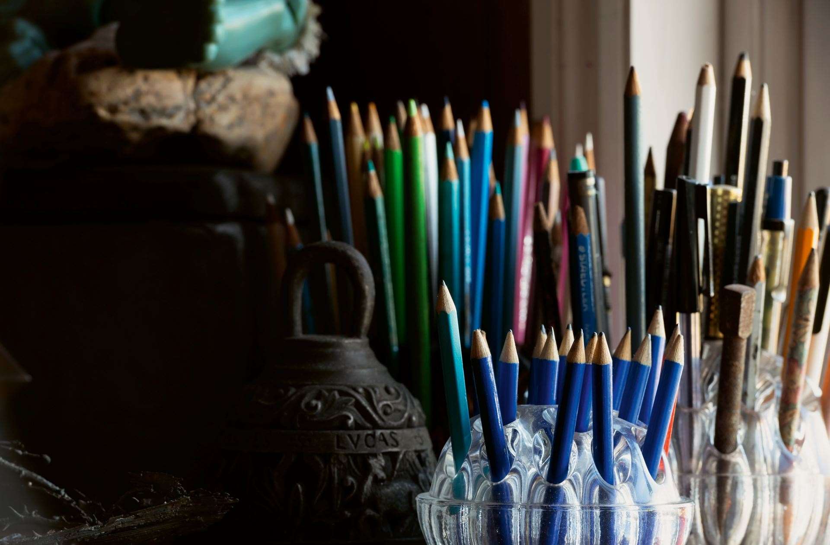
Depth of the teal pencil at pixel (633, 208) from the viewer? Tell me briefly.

I'd estimate 22.1 in.

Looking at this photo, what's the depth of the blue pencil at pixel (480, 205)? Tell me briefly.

Its depth is about 24.5 in.

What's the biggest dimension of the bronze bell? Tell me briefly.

Best guess, 4.3 in.

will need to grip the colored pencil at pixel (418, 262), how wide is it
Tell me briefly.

Maybe 0.3 in.

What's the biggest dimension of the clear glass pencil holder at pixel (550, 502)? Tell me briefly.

3.4 in, roughly.

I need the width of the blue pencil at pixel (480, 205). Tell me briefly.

My estimate is 0.3 in.

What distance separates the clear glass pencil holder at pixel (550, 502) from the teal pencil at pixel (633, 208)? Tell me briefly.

Looks like 5.7 in.

